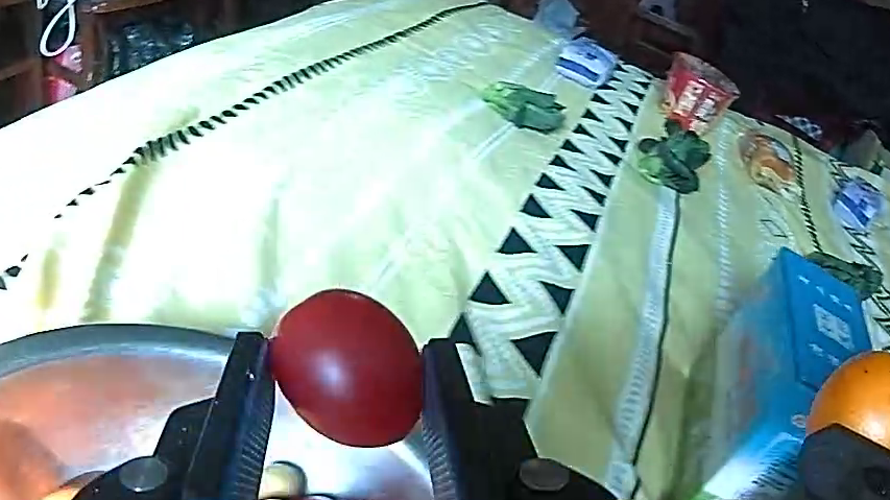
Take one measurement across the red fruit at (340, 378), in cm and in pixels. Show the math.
Actual span ≈ 2.5 cm
Edges: (302, 418), (399, 320)
Span in pixels = √((399 - 302)² + (418 - 320)²) = 138 px
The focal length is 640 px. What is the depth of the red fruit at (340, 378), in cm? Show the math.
Depth = focal length × actual span / span in pixels = 640 × 2.5 / 138 = 11.6 cm
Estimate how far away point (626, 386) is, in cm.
44.8
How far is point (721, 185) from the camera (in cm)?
84.0
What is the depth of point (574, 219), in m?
0.633
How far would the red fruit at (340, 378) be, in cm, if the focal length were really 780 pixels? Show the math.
Depth = focal length × actual span / span in pixels = 780 × 2.5 / 138 = 14.1 cm
